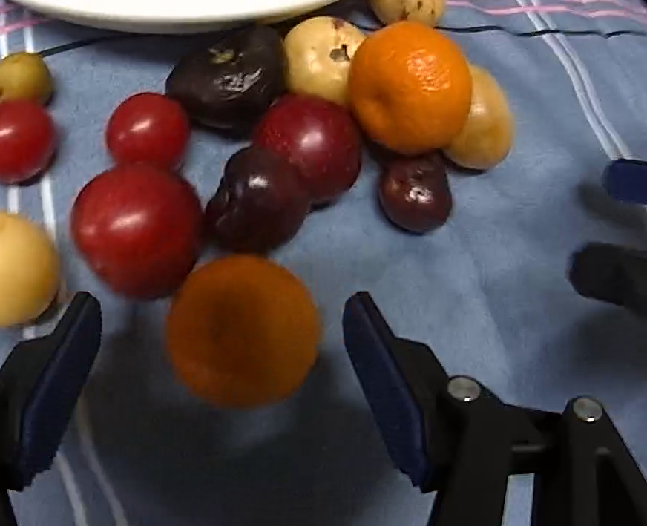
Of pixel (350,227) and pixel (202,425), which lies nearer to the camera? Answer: pixel (202,425)
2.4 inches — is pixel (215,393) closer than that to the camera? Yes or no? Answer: No
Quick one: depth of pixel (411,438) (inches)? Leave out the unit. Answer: 3.1
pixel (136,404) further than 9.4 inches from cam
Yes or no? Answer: No
